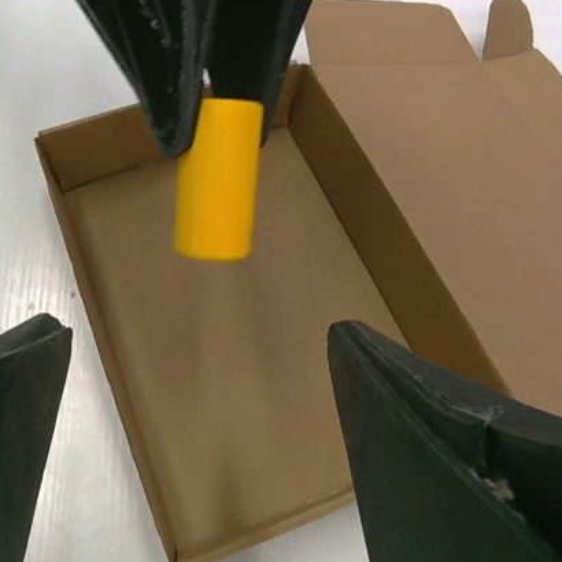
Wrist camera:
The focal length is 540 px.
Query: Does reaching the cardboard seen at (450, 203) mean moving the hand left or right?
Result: Going by the photo, right.
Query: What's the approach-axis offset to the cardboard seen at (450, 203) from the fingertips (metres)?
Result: The cardboard seen at (450, 203) is 0.162 metres ahead.
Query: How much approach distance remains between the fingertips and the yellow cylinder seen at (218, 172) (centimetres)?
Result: 6.3 centimetres ahead.
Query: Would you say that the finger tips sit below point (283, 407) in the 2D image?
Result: No.
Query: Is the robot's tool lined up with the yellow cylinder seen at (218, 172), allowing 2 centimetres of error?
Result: Yes.
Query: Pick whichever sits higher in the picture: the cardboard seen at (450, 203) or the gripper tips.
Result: The cardboard seen at (450, 203) is higher in the picture.
